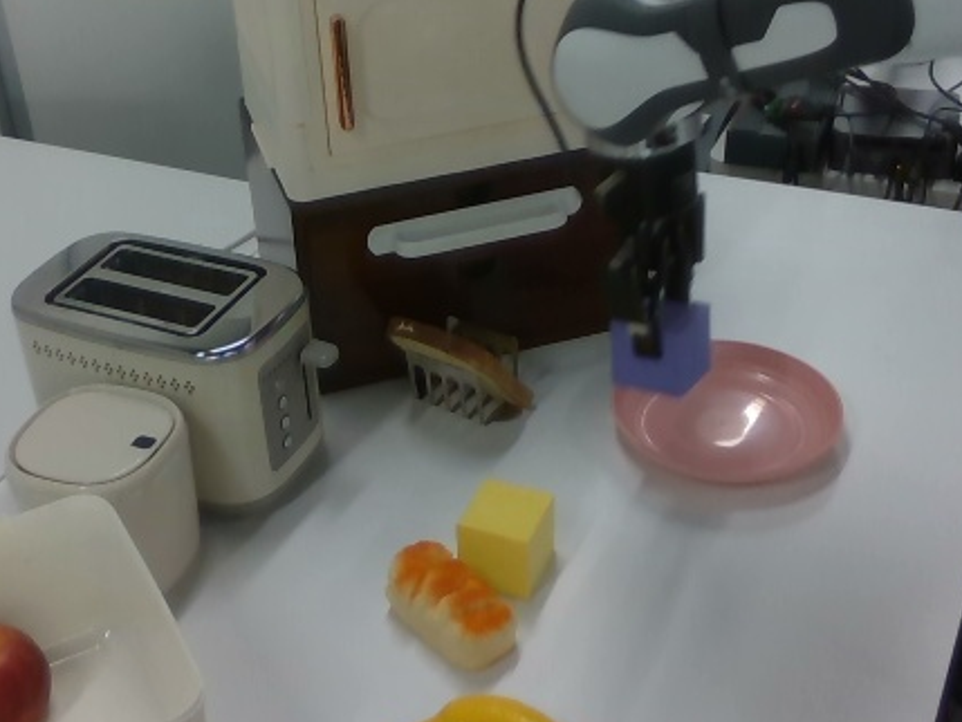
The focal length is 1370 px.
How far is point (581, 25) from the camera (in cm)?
86.4
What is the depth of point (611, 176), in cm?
103.4
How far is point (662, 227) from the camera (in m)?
1.06
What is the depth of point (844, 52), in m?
0.74
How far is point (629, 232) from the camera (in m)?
1.05
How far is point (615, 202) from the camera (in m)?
1.04
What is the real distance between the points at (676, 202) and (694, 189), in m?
0.02
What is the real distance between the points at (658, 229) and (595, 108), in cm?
21.3
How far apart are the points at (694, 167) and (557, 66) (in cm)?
20.0
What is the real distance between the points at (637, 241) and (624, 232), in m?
0.01
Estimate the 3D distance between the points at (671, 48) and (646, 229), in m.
0.25
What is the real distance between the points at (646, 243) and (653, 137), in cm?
9.0
